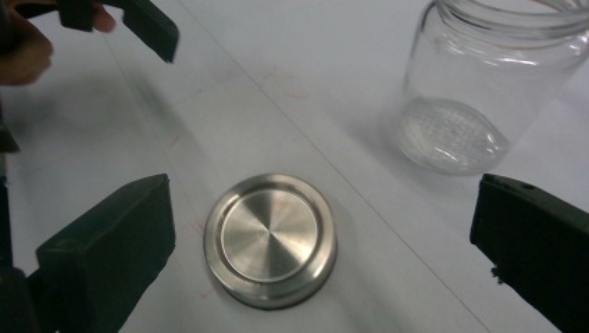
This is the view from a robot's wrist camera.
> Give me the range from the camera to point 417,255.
It's 16.5 centimetres away.
